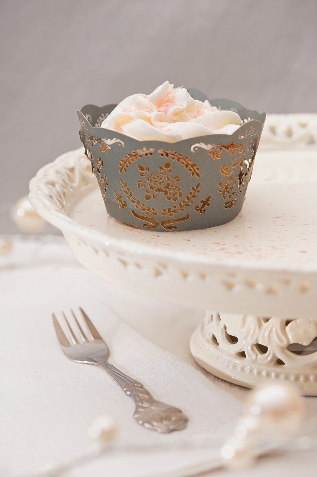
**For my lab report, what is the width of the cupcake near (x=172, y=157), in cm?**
About 7.8 cm

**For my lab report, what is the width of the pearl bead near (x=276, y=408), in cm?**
About 2.1 cm

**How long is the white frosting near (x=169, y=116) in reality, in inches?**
About 2.5 in

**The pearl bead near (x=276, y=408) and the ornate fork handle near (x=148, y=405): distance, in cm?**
About 8.6 cm

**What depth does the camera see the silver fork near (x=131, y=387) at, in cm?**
About 37.8 cm

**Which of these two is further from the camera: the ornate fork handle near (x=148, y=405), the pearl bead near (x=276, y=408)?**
The ornate fork handle

